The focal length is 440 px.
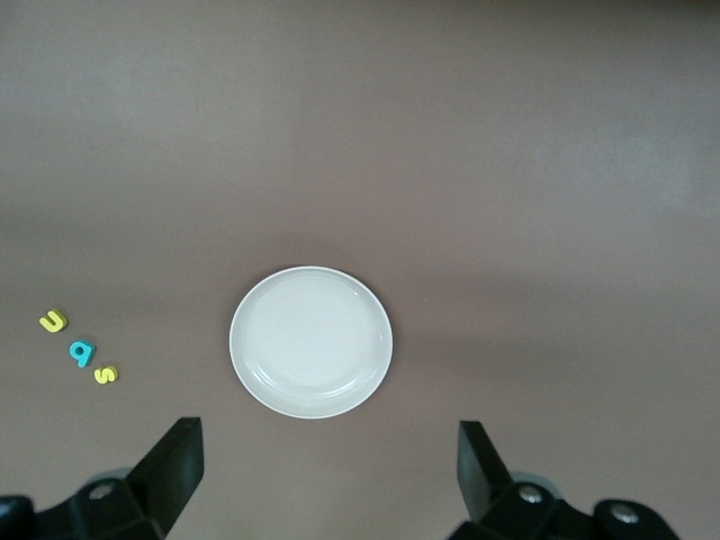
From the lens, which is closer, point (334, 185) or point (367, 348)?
point (334, 185)

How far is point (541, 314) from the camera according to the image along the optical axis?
1.835 feet

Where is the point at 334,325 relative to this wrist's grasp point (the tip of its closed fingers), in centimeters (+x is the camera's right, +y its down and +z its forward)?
(-2.5, 0.8, 38.8)

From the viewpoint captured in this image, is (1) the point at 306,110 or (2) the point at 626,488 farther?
(2) the point at 626,488

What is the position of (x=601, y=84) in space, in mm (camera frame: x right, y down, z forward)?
(277, -217, 501)

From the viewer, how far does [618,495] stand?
62.0 cm

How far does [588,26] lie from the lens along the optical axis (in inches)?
19.20

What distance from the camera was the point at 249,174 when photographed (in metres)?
0.512

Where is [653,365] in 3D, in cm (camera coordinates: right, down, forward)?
(39.0, 12.5, 58.0)

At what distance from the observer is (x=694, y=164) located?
0.524 m

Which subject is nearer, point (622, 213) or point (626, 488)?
point (622, 213)

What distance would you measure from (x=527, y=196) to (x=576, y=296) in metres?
0.147

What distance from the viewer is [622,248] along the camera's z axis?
544mm

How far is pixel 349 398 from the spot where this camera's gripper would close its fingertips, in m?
0.413

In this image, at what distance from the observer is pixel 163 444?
0.128 meters

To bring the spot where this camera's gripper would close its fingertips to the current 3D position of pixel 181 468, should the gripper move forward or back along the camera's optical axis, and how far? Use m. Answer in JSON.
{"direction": "back", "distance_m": 0.032}

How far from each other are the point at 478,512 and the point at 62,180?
1.882 ft

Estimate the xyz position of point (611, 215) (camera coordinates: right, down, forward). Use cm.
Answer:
(30.7, -7.0, 53.5)

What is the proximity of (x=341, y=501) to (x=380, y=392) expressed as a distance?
17.6cm

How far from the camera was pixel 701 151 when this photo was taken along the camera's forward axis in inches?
20.50

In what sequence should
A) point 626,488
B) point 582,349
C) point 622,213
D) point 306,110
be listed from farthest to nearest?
point 626,488 > point 582,349 > point 622,213 > point 306,110

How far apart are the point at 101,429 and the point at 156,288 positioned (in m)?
0.216

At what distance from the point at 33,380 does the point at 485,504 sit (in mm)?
646

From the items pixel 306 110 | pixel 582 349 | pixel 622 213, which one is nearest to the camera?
pixel 306 110

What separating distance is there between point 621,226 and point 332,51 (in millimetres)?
408

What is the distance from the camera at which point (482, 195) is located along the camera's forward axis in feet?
1.723

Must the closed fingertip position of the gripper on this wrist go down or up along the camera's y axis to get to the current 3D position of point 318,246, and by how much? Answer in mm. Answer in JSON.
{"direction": "up", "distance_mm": 90}
